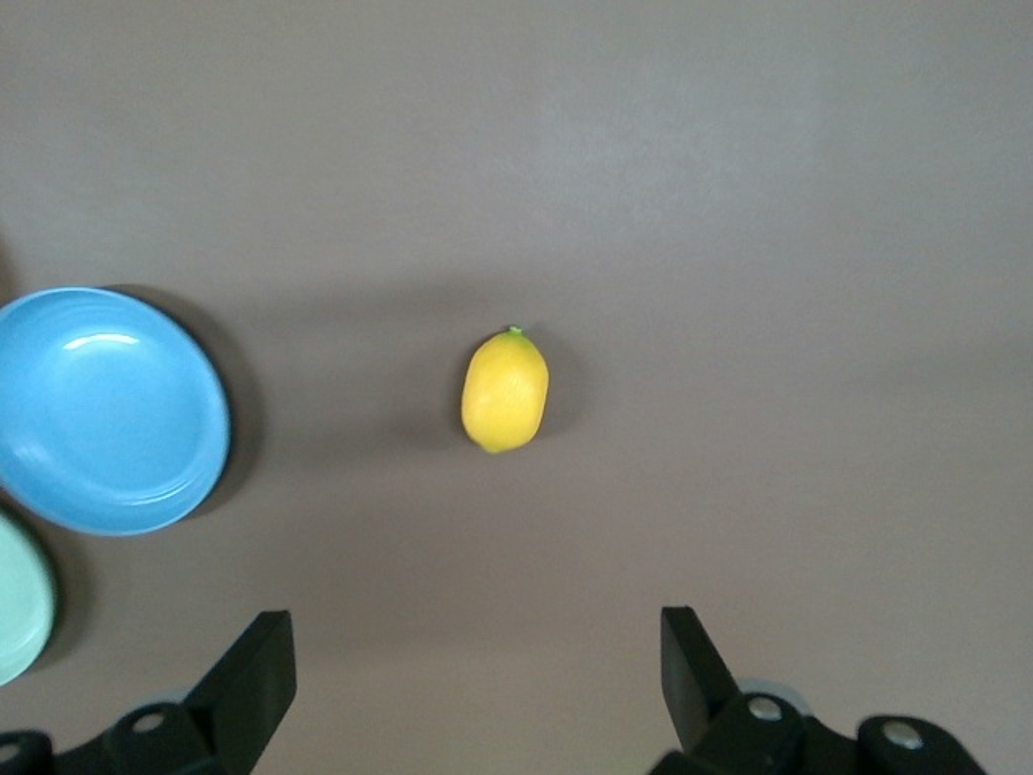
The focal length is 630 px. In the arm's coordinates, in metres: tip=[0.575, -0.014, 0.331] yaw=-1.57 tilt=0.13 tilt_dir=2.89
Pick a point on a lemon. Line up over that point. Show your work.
Lemon: pixel (507, 393)
Going straight down, the gripper lands at: (513, 378)
Offset right in the picture ≈ -0.004 m
Offset up in the picture ≈ -0.010 m
Picture right, in the arm's axes = (cos(yaw), sin(yaw)) = (cos(-1.57), sin(-1.57)) = (0.001, -1.000)
Picture up, in the arm's axes = (-sin(yaw), cos(yaw)) = (1.000, 0.001)
Move = offset right × picture right + offset up × picture up = -0.004 × (0.001, -1.000) + (-0.010) × (1.000, 0.001) = (-0.010, 0.004) m
Goal = tip + move = (0.575, -0.014) + (-0.010, 0.004) = (0.565, -0.010) m
Length of the move = √((-0.010)² + 0.004²) = 0.011 m
Lined up before the move (within 0.02 m)? 0.011 < 0.02, so yes
